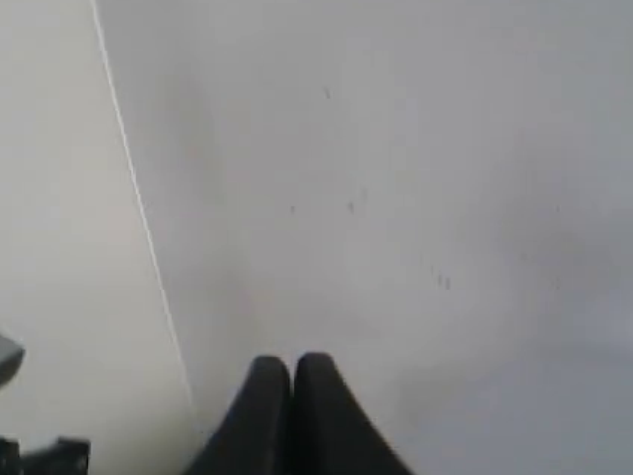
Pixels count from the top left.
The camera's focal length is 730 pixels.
Find the depth of the spot at pixel (109,14).
=> 103.6 cm.
Which of the spot at pixel (502,448) and the spot at pixel (193,407) is at the greater distance from the camera?
=> The spot at pixel (193,407).
How far does the spot at pixel (514,451) lie from the point of view of this shot?
=> 50.9 cm.
Estimate how far the spot at pixel (603,324) lies from the spot at pixel (378,124) in the physical scene.
=> 28.7 cm.
Estimate depth: the spot at pixel (173,224).
=> 105.6 cm.
